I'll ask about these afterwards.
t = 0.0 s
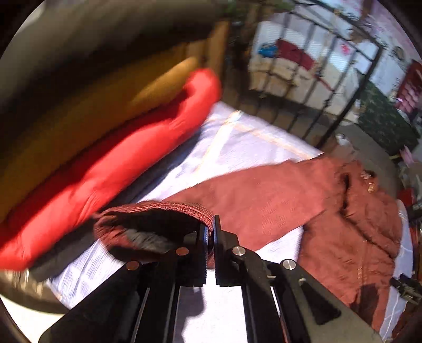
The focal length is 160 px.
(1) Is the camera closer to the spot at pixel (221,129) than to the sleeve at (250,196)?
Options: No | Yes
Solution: No
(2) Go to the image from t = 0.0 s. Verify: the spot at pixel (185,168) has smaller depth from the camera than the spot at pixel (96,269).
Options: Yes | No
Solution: No
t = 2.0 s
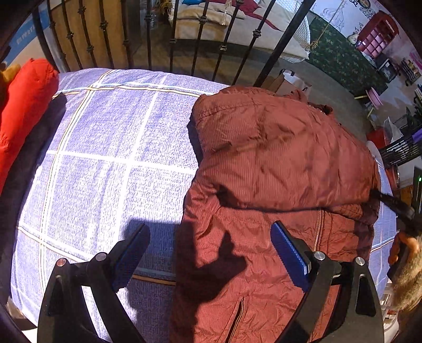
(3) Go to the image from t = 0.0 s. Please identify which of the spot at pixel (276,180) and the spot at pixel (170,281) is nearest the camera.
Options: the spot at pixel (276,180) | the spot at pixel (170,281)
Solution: the spot at pixel (170,281)
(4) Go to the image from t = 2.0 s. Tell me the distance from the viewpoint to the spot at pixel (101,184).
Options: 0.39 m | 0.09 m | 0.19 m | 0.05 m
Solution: 0.19 m
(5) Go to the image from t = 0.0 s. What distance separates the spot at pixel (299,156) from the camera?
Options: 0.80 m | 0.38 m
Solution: 0.38 m
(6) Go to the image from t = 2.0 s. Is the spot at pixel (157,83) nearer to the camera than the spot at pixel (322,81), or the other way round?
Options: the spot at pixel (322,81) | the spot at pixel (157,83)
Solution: the spot at pixel (157,83)
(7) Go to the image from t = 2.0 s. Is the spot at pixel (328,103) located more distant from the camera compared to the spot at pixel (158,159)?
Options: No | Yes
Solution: Yes
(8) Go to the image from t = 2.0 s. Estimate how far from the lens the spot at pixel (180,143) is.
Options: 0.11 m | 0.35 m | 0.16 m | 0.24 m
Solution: 0.24 m
